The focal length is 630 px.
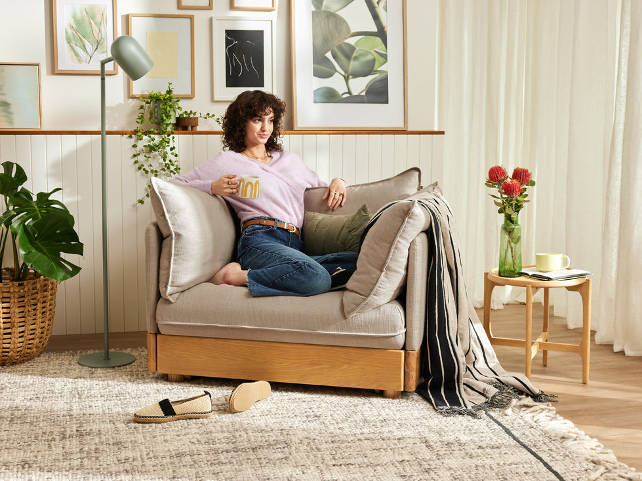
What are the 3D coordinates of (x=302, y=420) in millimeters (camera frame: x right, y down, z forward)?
(-62, 605, 2117)

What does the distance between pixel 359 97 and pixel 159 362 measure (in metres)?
1.83

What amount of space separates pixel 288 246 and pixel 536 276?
1034mm

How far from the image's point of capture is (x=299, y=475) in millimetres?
1731

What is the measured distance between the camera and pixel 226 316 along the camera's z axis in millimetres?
2376

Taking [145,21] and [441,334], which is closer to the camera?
[441,334]

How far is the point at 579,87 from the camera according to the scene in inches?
132

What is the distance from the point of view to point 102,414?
2151 mm

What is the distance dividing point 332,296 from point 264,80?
1558mm

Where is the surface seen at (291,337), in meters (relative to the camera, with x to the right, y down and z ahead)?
(-0.11, 0.36, 2.35)

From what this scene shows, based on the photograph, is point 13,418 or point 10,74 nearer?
point 13,418

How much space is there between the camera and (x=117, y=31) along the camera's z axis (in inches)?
129

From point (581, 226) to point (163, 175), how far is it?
2.23 meters

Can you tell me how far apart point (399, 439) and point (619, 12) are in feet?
9.23

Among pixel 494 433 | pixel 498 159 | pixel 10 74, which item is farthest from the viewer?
pixel 498 159

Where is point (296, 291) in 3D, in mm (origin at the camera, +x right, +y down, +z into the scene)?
(-93, 194, 2405)

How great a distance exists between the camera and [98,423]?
207 cm

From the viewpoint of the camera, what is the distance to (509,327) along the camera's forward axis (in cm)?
342

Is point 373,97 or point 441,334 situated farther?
point 373,97

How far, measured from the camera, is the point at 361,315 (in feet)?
7.50

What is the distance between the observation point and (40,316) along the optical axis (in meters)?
2.77

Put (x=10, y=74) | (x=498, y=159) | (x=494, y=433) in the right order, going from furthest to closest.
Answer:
(x=498, y=159) > (x=10, y=74) > (x=494, y=433)

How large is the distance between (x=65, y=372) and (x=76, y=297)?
0.74 metres
